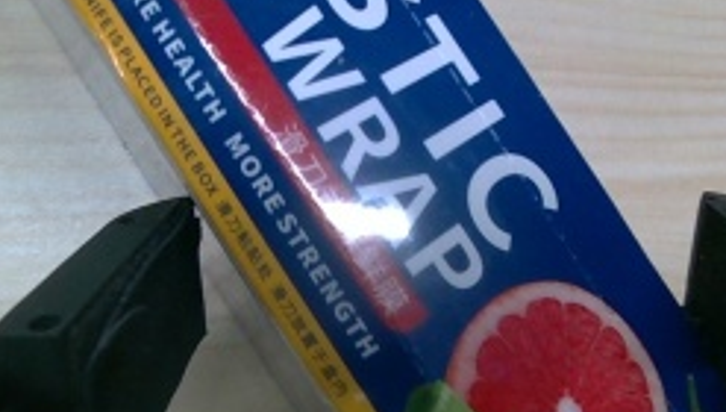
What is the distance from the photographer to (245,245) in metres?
0.087

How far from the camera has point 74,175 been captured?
0.128 metres

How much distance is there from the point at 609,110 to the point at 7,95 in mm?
137

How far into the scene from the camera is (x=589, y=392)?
8.4 cm

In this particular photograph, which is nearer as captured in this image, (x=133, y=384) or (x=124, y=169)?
(x=133, y=384)

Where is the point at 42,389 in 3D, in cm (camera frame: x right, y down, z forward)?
(-3.1, 1.8, 6.3)

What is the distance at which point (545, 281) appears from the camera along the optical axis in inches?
3.45

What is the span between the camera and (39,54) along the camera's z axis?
0.425ft

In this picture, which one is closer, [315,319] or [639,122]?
[315,319]

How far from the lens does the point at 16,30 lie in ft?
0.425

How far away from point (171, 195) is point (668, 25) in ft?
0.443

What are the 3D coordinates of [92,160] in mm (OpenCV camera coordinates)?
(-54, -9, 129)

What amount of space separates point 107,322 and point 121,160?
6.8cm

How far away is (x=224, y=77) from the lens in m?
0.085

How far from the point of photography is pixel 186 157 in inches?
3.44

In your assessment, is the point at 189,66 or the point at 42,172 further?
the point at 42,172

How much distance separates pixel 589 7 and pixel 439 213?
10.3cm
